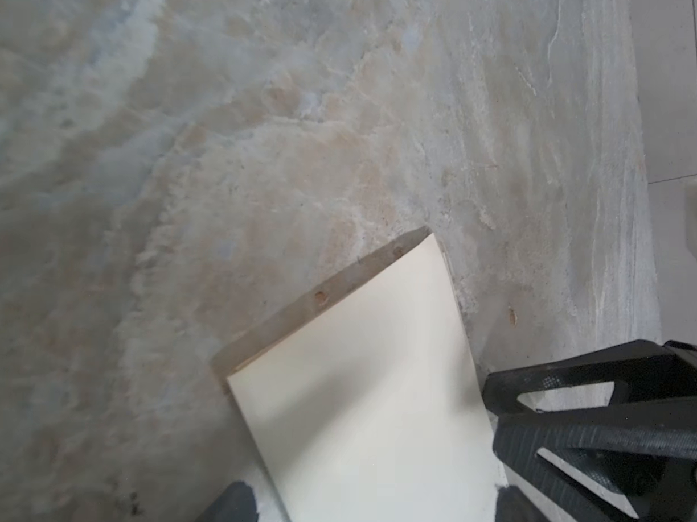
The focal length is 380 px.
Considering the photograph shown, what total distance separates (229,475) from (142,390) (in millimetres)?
30

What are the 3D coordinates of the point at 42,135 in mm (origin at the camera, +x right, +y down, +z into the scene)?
(-60, -23, 81)

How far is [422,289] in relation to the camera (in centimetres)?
14.9

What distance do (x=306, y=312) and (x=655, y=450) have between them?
11.9 cm

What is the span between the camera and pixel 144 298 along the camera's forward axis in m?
0.089

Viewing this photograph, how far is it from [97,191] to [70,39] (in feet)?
0.096

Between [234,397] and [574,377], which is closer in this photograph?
[234,397]

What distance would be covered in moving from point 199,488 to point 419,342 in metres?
0.086

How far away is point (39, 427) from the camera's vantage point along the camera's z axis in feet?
0.248

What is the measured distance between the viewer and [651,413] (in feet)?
0.386

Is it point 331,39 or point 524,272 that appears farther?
point 524,272

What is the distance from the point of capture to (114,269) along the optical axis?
86mm

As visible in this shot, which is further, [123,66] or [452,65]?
[452,65]

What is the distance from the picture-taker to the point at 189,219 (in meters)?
0.097

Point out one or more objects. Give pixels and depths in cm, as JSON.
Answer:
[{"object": "letter", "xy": [369, 421], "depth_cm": 12.7}]

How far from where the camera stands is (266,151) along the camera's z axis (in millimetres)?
111

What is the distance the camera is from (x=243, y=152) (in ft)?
0.350

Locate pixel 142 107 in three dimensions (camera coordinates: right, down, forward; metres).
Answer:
(-0.046, -0.032, 0.092)
